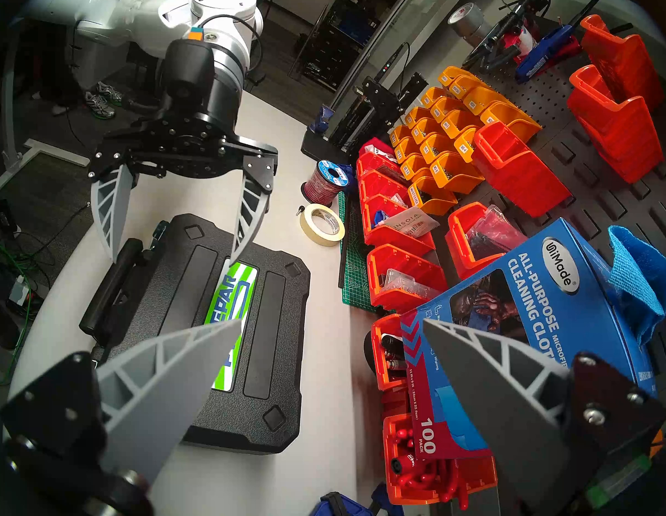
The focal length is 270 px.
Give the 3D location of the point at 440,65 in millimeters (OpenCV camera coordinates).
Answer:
(426, -759, 942)

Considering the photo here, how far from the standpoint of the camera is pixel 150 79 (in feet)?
5.551

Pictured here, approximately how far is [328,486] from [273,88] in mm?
3539

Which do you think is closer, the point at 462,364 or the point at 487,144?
the point at 462,364

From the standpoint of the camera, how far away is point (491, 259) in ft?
1.052

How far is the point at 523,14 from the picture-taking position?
417 millimetres

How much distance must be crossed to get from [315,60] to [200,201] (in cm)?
427.8

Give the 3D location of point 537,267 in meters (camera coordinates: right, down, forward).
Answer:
(0.188, 0.009, 0.227)

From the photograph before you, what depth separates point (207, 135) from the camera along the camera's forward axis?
0.661 feet

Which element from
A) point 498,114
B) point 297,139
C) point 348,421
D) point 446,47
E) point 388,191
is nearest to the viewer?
point 348,421

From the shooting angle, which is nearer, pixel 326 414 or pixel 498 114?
pixel 326 414

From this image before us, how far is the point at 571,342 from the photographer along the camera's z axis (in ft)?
0.595

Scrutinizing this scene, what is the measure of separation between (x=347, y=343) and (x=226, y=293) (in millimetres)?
279

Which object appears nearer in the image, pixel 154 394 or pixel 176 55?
pixel 154 394

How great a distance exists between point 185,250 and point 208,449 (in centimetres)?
24.9

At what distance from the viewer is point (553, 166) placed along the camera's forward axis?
426 mm

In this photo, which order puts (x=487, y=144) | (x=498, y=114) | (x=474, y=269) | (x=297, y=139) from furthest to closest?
(x=297, y=139) → (x=498, y=114) → (x=487, y=144) → (x=474, y=269)

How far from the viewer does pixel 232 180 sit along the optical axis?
1.928 feet

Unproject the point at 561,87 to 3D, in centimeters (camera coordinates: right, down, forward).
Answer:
(47.2, -35.1, 43.6)

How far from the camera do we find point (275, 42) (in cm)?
394.9

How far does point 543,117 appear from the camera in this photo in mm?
465

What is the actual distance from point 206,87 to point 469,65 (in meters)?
0.819

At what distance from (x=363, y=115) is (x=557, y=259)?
813 mm
